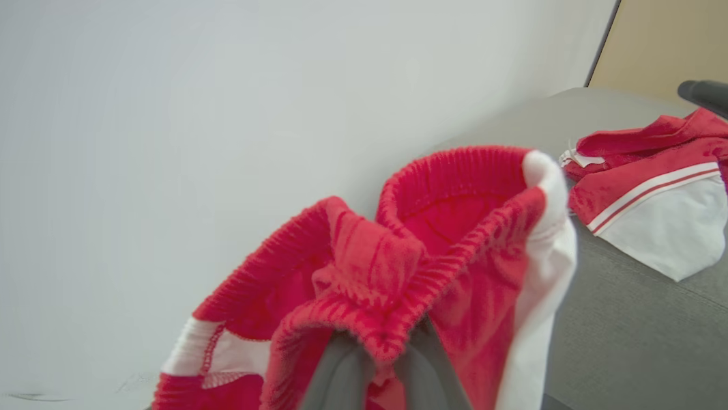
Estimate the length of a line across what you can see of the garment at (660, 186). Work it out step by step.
Actual span ≈ 16.2 cm
Edges: (645, 127), (683, 278)
Span in the image = √((683 - 645)² + (278 - 127)²) = 156 px
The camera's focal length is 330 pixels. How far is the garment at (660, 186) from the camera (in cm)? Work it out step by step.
Distance = focal length · actual span / span in the image = 330 · 16.2 / 156 = 34.3 cm
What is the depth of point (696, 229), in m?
0.32
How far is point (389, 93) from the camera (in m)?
0.54
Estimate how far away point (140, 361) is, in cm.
40.1
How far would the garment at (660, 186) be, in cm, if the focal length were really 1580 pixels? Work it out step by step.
Distance = focal length · actual span / span in the image = 1580 · 16.2 / 156 = 164.1 cm
